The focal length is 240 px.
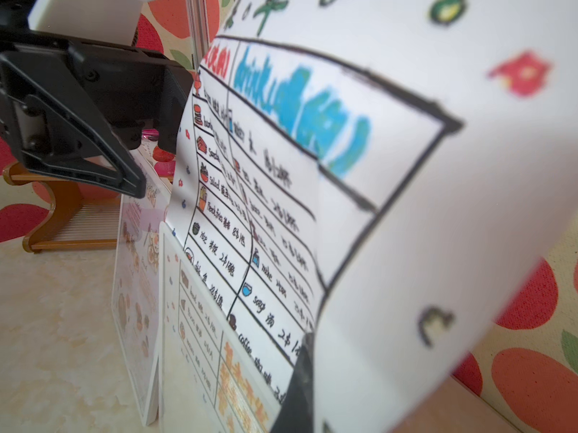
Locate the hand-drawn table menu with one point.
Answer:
(397, 187)

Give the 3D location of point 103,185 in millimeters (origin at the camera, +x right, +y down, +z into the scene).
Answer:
(-109, -18, 156)

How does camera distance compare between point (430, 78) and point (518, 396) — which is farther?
point (518, 396)

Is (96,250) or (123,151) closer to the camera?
(123,151)

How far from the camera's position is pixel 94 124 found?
0.138 metres

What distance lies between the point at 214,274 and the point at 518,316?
43.5 centimetres

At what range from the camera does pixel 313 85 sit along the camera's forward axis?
5.7 cm

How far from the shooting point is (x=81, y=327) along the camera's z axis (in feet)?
1.566

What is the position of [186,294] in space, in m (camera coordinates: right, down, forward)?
(-0.083, 0.060, 0.212)

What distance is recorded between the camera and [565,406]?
0.313 meters

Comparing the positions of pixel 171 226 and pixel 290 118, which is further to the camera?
pixel 171 226

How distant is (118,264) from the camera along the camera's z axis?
1.488 feet

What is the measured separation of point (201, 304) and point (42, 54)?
164 millimetres

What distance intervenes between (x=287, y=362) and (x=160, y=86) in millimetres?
191

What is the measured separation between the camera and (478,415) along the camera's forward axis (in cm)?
36.3

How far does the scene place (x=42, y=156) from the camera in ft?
0.515

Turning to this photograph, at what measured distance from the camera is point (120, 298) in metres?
0.450

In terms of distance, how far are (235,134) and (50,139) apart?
13.5cm
